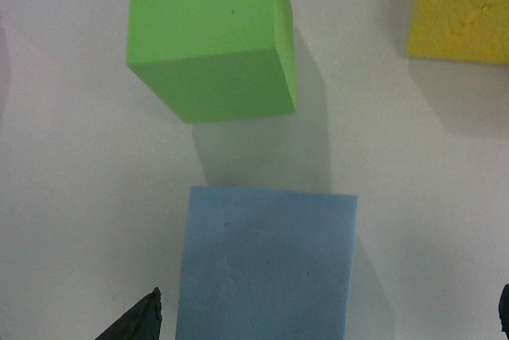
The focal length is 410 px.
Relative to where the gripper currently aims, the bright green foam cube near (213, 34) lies three centimetres to the left and five centimetres up.
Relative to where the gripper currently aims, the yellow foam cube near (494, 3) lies eight centimetres to the right and six centimetres up.
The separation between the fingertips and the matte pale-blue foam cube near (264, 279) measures four centimetres.
